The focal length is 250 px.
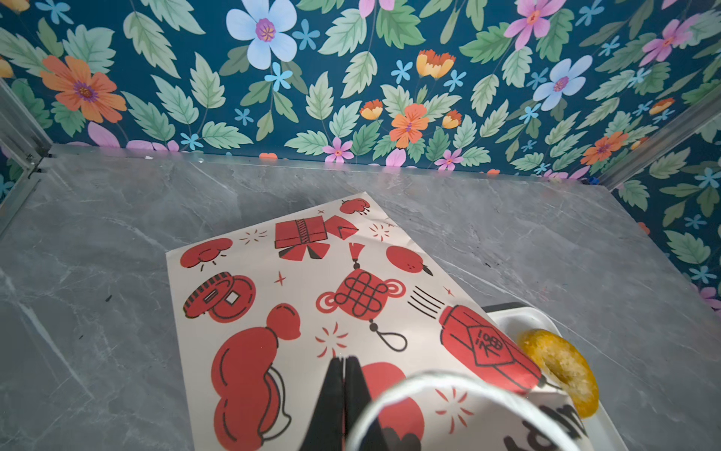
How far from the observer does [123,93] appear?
35.9 centimetres

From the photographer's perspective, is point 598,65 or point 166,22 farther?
point 598,65

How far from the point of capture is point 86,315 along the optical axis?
0.883 ft

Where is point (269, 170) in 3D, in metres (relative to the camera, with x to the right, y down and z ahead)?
(-0.133, -0.095, 0.435)

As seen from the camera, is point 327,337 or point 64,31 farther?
point 64,31

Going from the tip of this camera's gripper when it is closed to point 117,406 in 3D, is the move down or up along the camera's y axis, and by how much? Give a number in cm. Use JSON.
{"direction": "down", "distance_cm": 10.6}

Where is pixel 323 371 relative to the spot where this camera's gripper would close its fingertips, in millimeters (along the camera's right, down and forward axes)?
(-11, 20, 39)

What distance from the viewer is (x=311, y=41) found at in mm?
344

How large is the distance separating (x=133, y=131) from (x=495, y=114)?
0.63 m

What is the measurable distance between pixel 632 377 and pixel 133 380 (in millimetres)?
634

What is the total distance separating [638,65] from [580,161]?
0.21 m

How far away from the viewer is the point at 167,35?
316 mm

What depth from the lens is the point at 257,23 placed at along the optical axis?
320 millimetres

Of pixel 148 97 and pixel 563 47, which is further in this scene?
pixel 563 47

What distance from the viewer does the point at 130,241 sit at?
322 mm

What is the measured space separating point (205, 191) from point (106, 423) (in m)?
0.27

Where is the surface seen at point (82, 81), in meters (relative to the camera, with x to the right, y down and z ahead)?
(-0.359, -0.188, 0.340)

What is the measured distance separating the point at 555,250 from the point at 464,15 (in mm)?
408

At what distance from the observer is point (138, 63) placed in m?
0.33

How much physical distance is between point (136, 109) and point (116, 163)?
0.270 ft

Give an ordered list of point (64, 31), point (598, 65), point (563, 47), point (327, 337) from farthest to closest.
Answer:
point (598, 65) > point (563, 47) > point (64, 31) > point (327, 337)

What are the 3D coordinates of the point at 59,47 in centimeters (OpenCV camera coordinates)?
(-35.5, -21.2, 31.0)

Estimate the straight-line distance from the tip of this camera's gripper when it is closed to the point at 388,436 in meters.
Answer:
0.04

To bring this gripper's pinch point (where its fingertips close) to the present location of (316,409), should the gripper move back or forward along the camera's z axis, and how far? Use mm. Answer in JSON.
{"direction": "back", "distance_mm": 24}

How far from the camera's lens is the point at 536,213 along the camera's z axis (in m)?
0.52

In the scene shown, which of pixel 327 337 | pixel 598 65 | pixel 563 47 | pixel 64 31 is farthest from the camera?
pixel 598 65

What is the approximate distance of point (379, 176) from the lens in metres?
0.48
